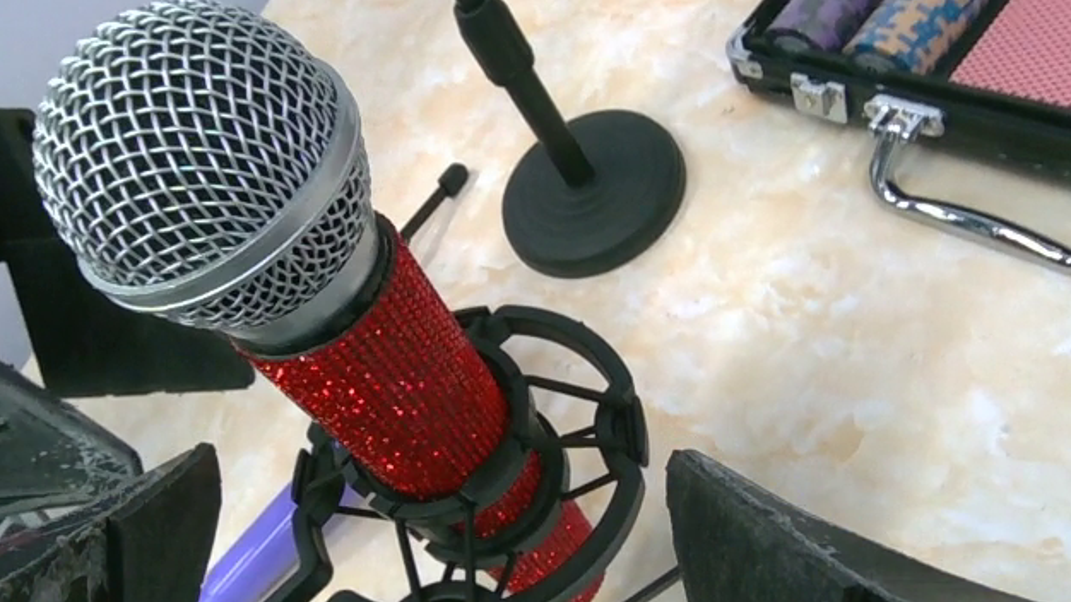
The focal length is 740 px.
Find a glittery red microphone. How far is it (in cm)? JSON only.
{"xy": [202, 171], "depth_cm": 10.5}
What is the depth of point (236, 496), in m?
0.487
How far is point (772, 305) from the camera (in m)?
0.356
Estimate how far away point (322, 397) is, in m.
0.146
